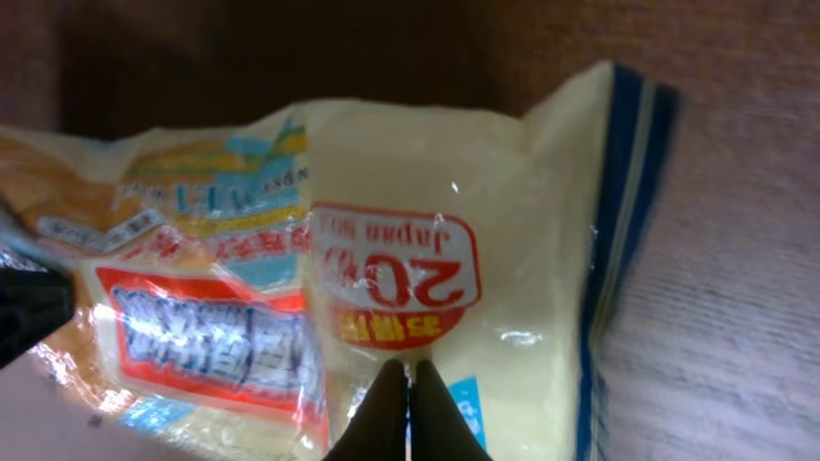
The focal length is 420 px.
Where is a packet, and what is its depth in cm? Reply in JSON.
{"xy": [351, 234], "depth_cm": 10.8}
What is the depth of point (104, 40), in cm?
13.9
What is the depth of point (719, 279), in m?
0.105
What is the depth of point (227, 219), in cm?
11.6
